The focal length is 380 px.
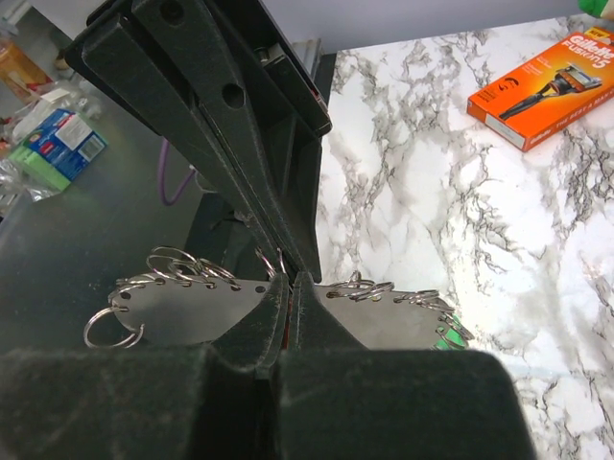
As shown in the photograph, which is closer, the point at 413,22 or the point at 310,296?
the point at 310,296

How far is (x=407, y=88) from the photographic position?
21.87 inches

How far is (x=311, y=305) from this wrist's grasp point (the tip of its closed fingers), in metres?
0.04

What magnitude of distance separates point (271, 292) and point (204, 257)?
38.1 centimetres

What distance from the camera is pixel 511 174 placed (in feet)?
1.42

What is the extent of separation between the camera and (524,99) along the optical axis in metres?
0.46

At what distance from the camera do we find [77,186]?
2.084 feet

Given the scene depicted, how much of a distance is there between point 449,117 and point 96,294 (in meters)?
0.53

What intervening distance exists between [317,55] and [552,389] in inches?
23.77

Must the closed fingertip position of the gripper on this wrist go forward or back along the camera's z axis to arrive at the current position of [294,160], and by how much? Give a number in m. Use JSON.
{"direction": "forward", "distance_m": 0.037}

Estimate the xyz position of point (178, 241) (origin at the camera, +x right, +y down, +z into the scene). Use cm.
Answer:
(-17.6, 1.3, 50.7)

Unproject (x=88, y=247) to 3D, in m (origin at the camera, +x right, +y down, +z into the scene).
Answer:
(-0.323, 0.023, 0.547)

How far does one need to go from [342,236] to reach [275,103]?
290mm

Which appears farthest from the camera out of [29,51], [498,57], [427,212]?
[29,51]

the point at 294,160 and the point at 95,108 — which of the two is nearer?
the point at 294,160

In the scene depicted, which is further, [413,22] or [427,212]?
[413,22]

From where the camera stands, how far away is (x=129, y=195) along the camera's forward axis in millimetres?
587

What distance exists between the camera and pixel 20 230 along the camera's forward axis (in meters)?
0.61

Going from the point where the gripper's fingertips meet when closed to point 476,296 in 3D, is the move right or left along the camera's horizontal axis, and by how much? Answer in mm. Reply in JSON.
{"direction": "right", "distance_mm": 171}

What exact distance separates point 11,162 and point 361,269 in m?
0.58

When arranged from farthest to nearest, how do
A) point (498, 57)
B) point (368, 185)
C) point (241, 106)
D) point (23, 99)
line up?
point (23, 99) → point (498, 57) → point (368, 185) → point (241, 106)

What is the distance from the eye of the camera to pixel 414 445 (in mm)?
29

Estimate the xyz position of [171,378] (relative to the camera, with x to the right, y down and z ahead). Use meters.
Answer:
(-0.012, 0.013, 0.032)

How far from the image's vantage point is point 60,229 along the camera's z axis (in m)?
0.59

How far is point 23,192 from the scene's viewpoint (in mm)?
633

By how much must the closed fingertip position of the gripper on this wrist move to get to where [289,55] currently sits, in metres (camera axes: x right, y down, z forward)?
(-0.003, -0.099, 0.019)

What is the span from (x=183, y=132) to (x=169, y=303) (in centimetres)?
7.2
